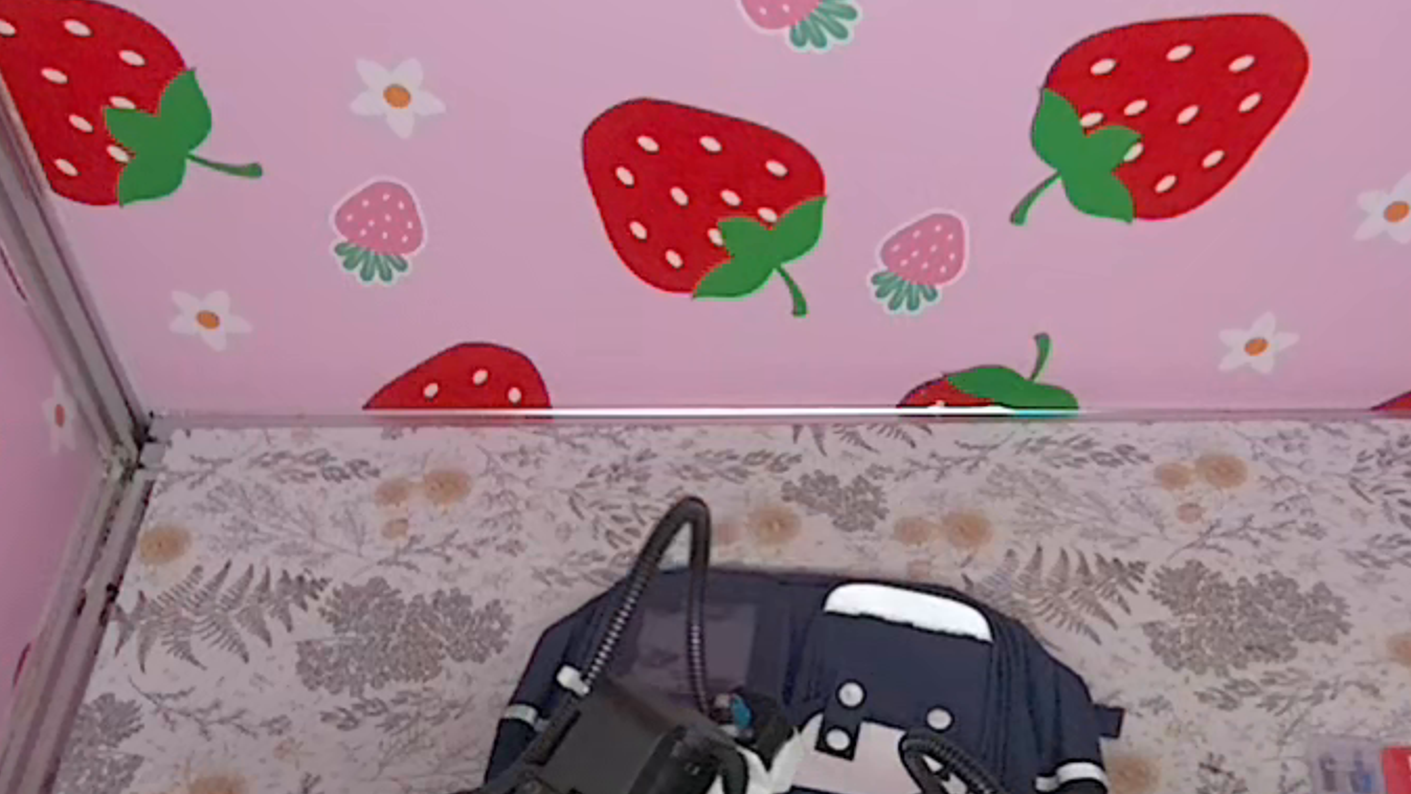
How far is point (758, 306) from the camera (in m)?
1.20
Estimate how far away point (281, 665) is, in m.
1.09
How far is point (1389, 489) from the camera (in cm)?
120.4
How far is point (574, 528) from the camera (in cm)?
117.8
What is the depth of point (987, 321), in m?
1.21
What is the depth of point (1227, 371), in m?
1.25
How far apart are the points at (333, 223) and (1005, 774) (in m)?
0.63
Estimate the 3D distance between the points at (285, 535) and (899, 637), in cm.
48.9
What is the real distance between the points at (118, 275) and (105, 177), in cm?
8.5
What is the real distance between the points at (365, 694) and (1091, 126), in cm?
65.2
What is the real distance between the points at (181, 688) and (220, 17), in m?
0.46
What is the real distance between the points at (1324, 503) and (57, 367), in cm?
99.9
